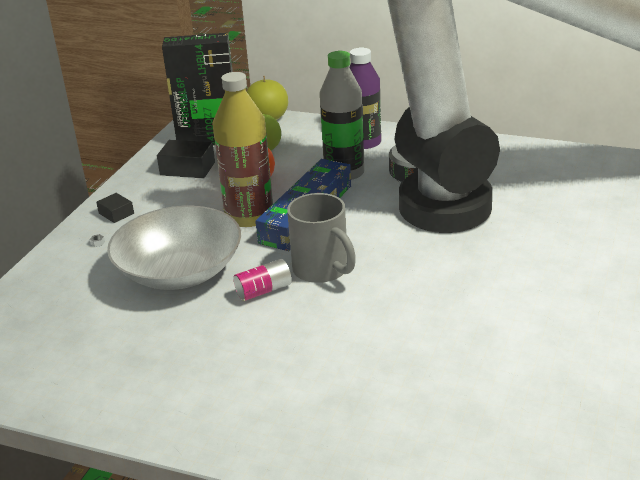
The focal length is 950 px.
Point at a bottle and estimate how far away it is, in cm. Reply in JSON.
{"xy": [242, 153], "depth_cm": 119.9}
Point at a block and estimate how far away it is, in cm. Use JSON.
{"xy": [115, 207], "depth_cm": 128.2}
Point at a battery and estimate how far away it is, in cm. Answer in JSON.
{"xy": [262, 279], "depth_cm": 111.0}
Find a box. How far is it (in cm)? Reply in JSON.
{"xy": [313, 181], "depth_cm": 127.8}
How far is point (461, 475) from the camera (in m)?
0.877
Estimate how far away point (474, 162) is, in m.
1.182
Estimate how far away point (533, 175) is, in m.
1.331
